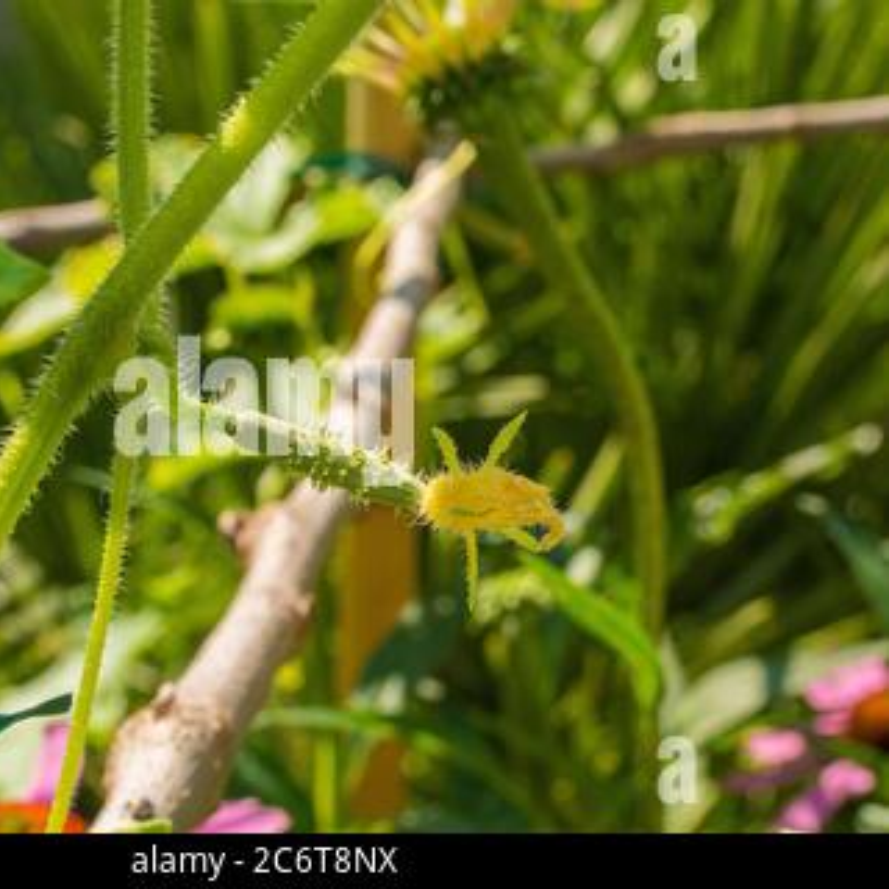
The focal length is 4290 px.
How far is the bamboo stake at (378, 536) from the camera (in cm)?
88.3
